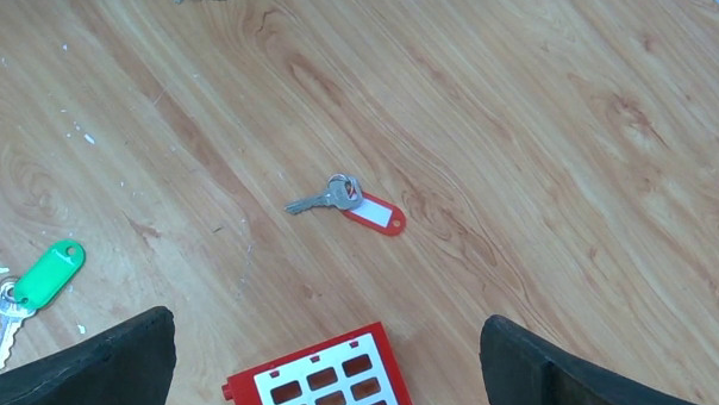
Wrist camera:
(1) Is the red block at (322, 400) the wrong answer to 'which is more to the left in this image, the red block at (322, 400) or the silver key at (10, 311)?'
Solution: yes
(2) If this image were rotated 180 degrees, on which side of the silver key at (10, 311) would the red block at (322, 400) be, left or right?
Solution: left
